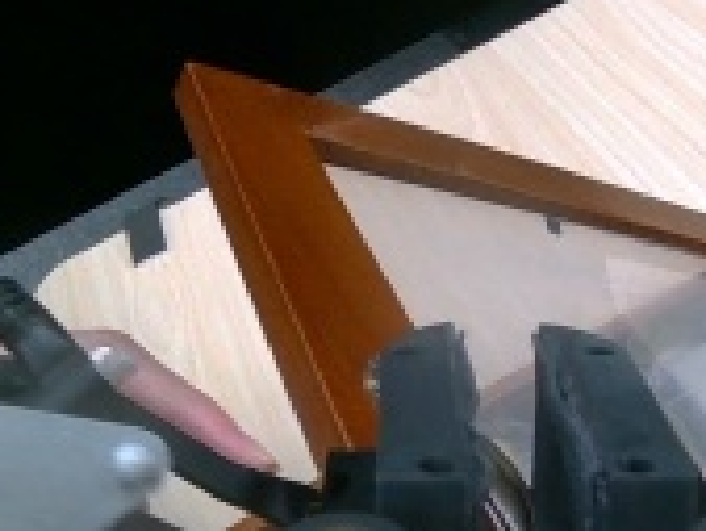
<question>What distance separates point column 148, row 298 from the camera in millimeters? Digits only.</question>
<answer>495</answer>
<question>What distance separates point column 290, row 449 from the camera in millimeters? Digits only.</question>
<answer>385</answer>
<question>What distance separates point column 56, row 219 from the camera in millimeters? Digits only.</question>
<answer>761</answer>
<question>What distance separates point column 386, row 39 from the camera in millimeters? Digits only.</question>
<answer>755</answer>
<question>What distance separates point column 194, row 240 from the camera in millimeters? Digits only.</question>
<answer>519</answer>
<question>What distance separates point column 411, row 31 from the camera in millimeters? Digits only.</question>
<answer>756</answer>
